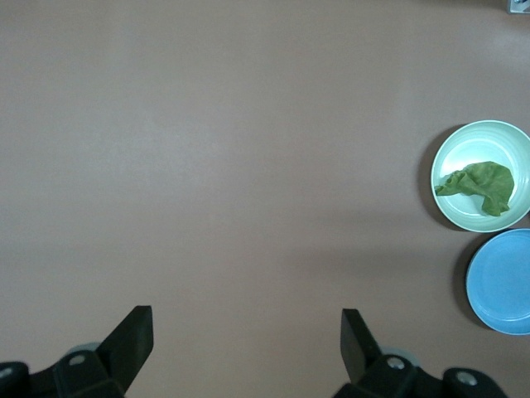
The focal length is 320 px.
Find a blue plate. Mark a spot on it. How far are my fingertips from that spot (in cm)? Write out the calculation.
Where the fingertips would meet: at (247, 324), depth ≈ 16.4 cm
Blue plate: at (498, 282), depth ≈ 60.2 cm
Ahead = object depth − fingertip depth = 60.2 − 16.4 = 43.8 cm
Right of the fingertips ≈ 44.7 cm
Down from the fingertips ≈ 8.9 cm
Straight-line distance = √(ahead² + right² + down²) = √(43.8² + 44.7² + 8.9²) = 63.2 cm
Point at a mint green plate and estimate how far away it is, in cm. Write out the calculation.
Pixel: (498, 141)
Edges: (480, 121), (480, 231)
Apparent size = 231 − 121 = 110 px
Real size ≈ 19.9 cm
Distance from the camera = focal length × real size ÷ apparent size = 320 × 19.9 ÷ 110 = 57.9 cm
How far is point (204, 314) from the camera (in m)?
0.600
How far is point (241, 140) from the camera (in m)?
0.581
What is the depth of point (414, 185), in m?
0.592
